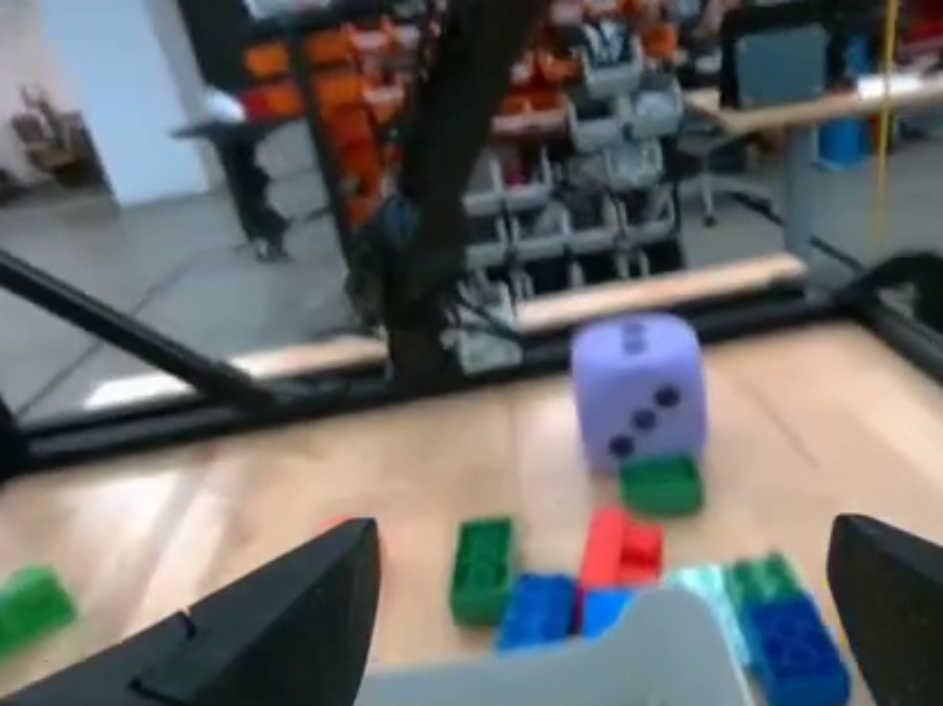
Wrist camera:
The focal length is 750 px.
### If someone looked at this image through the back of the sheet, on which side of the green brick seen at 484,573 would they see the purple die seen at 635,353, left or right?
left

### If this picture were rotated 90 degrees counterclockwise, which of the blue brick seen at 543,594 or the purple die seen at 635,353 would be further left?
the purple die

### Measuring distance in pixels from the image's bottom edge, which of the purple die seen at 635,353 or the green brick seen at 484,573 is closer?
the green brick

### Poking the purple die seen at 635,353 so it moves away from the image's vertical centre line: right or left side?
left

